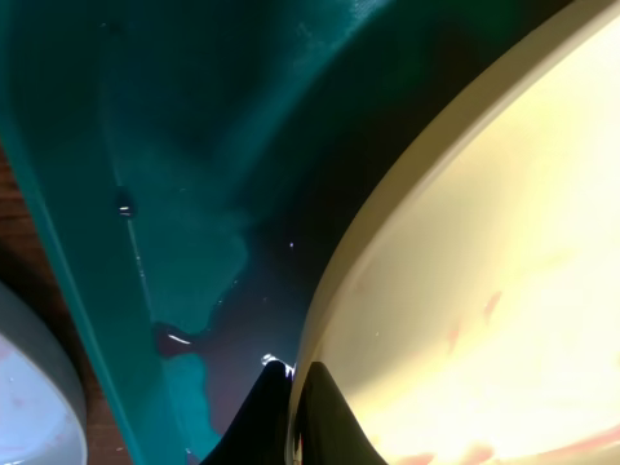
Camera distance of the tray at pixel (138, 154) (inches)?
3.8 in.
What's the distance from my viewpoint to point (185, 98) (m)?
0.090 m.
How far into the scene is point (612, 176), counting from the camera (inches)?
3.2 in.
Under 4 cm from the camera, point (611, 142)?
No.
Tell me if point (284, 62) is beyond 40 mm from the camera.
Yes.
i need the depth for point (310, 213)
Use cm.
10.8 cm.
